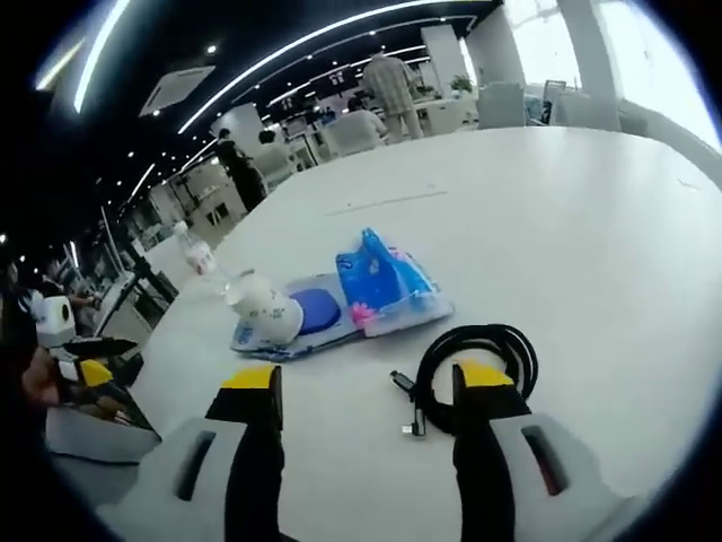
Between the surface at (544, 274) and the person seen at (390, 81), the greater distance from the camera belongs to the person seen at (390, 81).
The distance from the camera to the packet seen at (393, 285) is 24 cm.
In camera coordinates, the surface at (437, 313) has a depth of 23 cm.
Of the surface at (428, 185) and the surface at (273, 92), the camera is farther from the surface at (273, 92).
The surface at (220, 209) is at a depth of 427 cm.
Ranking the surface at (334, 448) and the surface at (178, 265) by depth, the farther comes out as the surface at (178, 265).
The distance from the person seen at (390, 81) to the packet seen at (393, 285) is 254 cm.
